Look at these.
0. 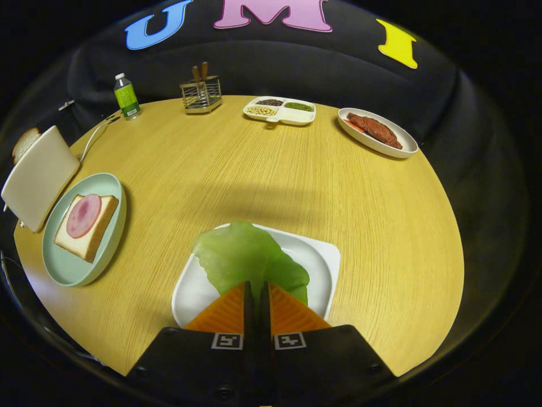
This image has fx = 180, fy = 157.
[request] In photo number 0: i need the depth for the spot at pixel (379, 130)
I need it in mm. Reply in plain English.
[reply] The depth is 326 mm.
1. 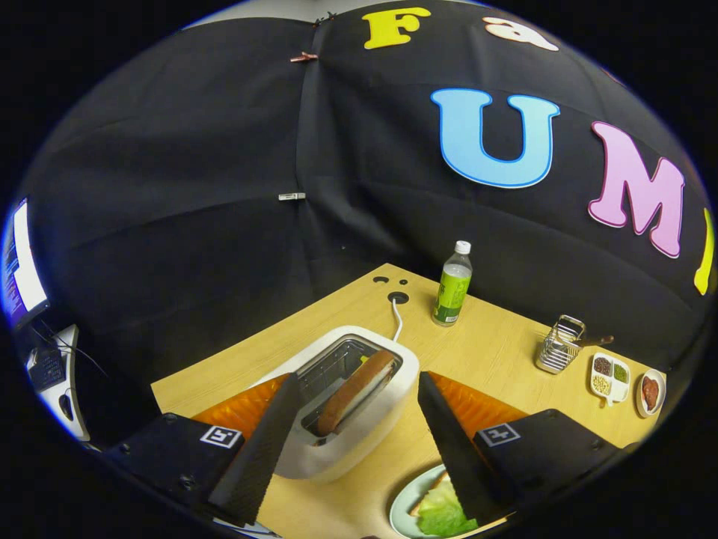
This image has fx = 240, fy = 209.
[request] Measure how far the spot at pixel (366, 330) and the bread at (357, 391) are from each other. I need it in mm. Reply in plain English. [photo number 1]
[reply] Somewhere around 120 mm.
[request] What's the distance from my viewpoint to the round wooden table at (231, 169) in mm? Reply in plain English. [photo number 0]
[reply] It's roughly 273 mm from the lens.
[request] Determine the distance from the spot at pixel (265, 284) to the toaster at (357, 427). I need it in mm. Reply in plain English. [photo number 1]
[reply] The distance is about 751 mm.
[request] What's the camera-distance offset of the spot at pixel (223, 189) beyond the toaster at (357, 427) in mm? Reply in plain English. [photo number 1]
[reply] Something like 463 mm.
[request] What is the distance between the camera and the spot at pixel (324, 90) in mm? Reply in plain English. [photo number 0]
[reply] Its depth is about 465 mm.
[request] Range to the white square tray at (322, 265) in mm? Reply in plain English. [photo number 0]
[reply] Maybe 170 mm.
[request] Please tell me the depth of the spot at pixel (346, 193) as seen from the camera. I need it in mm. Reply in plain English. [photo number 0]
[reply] Roughly 246 mm from the viewpoint.
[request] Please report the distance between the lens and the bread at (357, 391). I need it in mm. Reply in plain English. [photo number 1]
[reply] Looks like 165 mm.
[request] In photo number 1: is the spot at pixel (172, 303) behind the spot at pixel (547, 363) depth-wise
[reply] yes
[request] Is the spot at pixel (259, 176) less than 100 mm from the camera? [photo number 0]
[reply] no
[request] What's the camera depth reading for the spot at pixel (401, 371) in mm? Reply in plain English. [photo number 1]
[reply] 222 mm from the camera.
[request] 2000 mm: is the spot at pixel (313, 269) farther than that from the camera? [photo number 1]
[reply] no
